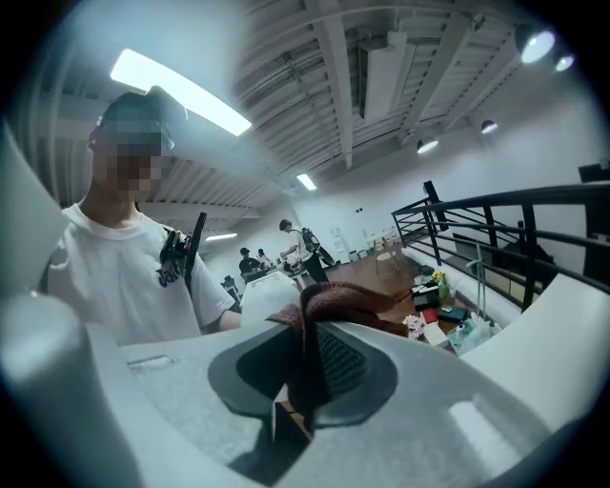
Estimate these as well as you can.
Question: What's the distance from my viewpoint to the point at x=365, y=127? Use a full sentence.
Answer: The point at x=365, y=127 lies at roughly 259.6 centimetres from the camera.

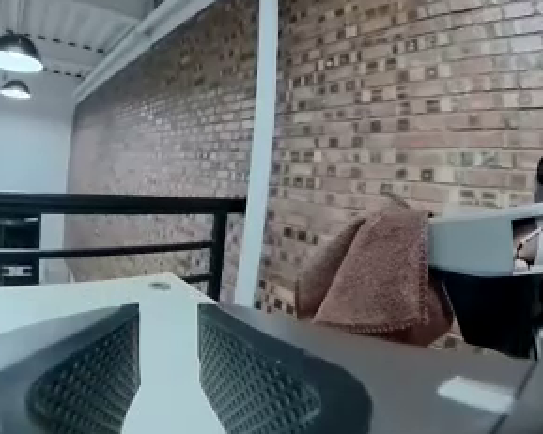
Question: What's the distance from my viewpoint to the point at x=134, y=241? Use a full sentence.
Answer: The point at x=134, y=241 lies at roughly 254.0 centimetres from the camera.

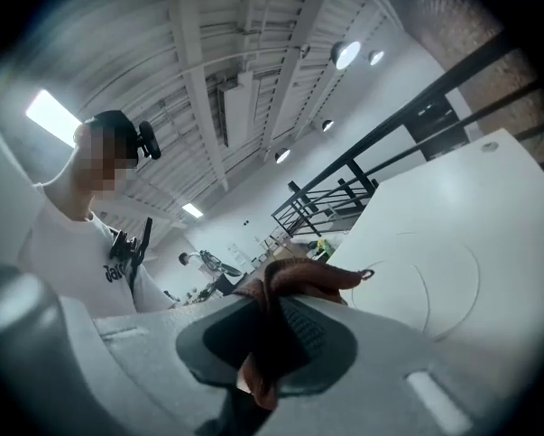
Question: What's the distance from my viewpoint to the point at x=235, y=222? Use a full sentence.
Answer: The point at x=235, y=222 lies at roughly 473.2 centimetres from the camera.

